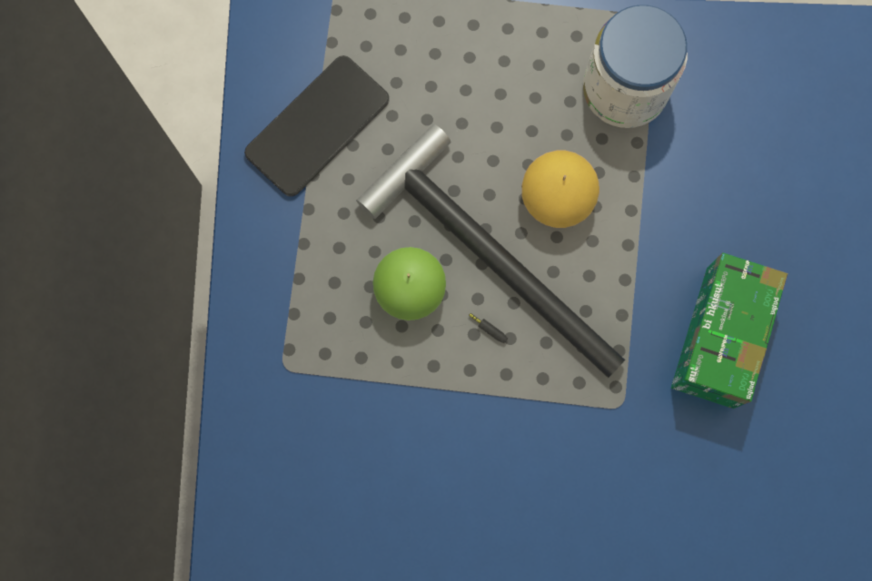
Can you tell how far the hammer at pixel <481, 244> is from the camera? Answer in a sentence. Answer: It's 1.2 m away.
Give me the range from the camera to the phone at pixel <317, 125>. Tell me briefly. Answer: Maybe 1.2 m.
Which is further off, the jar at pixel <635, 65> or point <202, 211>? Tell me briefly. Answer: Point <202, 211>.
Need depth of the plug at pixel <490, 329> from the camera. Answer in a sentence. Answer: It's 1.2 m away.
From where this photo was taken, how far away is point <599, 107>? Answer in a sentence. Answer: I'd estimate 1.2 m.
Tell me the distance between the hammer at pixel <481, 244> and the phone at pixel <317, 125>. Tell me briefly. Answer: Somewhere around 0.2 m.
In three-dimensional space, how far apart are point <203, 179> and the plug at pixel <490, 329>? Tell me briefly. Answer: Roughly 1.0 m in a straight line.
